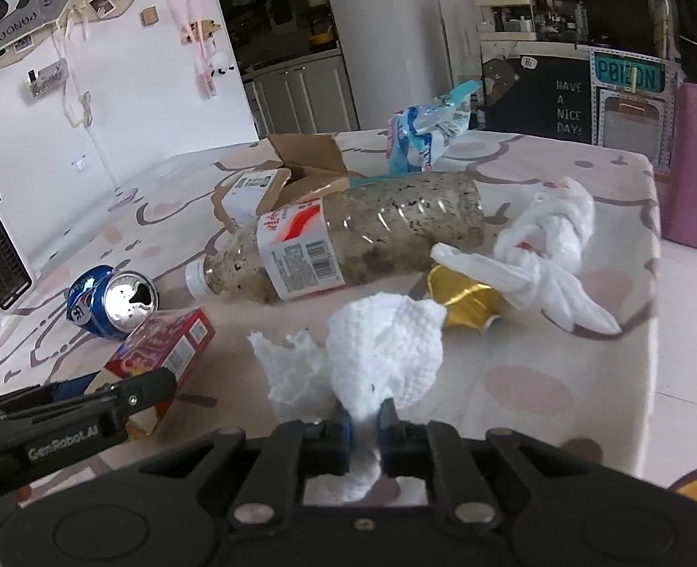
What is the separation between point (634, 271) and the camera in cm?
20.5

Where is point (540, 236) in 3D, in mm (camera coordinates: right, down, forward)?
(114, -30, 204)

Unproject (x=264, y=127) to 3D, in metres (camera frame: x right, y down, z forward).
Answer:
(-0.683, -1.264, 2.831)

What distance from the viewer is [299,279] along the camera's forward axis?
0.846 ft

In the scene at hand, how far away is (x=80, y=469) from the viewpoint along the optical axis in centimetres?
18.6

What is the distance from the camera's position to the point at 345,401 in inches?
4.43

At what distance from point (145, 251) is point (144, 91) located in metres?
0.85

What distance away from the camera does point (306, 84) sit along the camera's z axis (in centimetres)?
236.5

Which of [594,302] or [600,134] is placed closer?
[594,302]

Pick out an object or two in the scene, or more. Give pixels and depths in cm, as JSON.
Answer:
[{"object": "tissue", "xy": [385, 351], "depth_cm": 12.1}]

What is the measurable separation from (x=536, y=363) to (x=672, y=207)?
1.73 metres

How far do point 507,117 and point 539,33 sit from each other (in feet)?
1.74

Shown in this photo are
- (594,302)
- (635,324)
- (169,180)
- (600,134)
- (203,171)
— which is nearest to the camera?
(635,324)

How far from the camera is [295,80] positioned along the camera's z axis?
2387 mm

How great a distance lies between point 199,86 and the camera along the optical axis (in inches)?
43.31

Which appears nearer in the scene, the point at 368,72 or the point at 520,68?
the point at 520,68

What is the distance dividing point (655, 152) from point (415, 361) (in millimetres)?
1938

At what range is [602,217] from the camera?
272 mm
